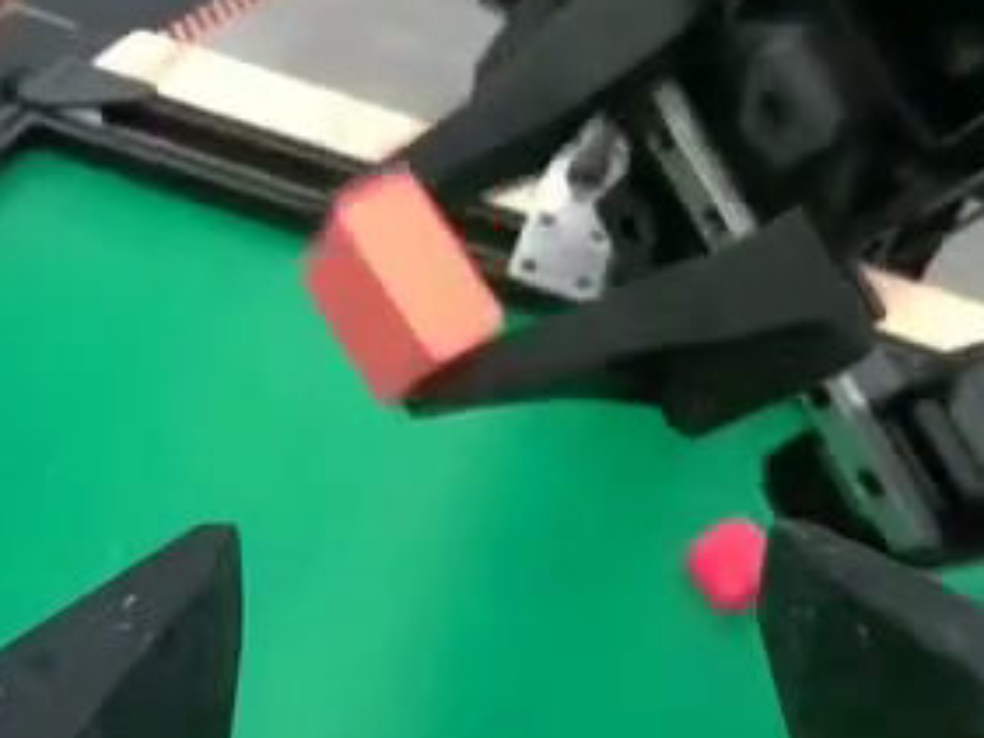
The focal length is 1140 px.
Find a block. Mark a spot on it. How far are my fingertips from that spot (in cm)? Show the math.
Where the fingertips would meet: pixel (496, 594), depth: about 11.0 cm
Block: pixel (407, 302), depth: about 18.7 cm
Ahead = object depth - fingertip depth = 18.7 - 11.0 = 7.7 cm
Right of the fingertips: about -0.7 cm
Down from the fingertips: about -3.4 cm
Straight-line distance = sqrt(ahead^2 + right^2 + down^2) = sqrt(7.7^2 + (-0.7)^2 + (-3.4)^2) = 8.4 cm
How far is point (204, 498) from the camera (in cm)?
47.2
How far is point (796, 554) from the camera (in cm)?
10.1
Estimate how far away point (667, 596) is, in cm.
48.0
